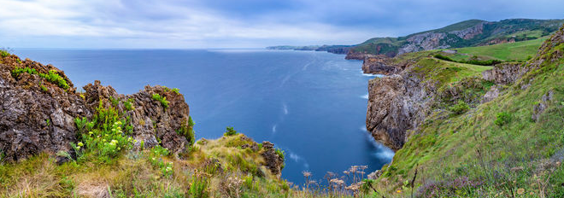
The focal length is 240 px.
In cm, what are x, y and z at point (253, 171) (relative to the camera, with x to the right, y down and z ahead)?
(-133, 343, 1163)

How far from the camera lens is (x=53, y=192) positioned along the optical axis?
4208 mm

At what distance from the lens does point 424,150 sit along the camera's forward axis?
16.1 meters

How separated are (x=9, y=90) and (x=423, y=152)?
1904 centimetres

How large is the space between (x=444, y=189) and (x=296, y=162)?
32.3m

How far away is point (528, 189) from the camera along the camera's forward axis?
4.23m

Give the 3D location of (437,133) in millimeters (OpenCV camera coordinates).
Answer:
(11985, 2652, 18265)

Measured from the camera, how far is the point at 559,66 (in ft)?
45.6

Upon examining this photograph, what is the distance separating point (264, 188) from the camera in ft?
23.2

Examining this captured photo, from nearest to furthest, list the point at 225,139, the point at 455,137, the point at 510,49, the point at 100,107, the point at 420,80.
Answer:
1. the point at 100,107
2. the point at 455,137
3. the point at 225,139
4. the point at 420,80
5. the point at 510,49

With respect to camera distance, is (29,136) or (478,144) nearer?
(29,136)

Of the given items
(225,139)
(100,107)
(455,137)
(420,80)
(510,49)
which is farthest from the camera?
(510,49)

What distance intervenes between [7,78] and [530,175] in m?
12.4

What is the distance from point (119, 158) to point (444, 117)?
23999 millimetres

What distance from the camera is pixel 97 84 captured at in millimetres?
7957

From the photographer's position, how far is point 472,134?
42.3 feet

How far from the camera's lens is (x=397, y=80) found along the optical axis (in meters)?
45.9

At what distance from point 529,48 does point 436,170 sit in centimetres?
8572

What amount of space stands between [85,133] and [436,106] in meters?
32.1

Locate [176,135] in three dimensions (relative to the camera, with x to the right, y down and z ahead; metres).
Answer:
(-4.89, 1.69, 11.51)

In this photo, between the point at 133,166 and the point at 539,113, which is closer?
the point at 133,166

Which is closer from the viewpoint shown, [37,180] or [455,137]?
[37,180]

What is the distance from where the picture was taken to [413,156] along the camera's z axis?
16573mm
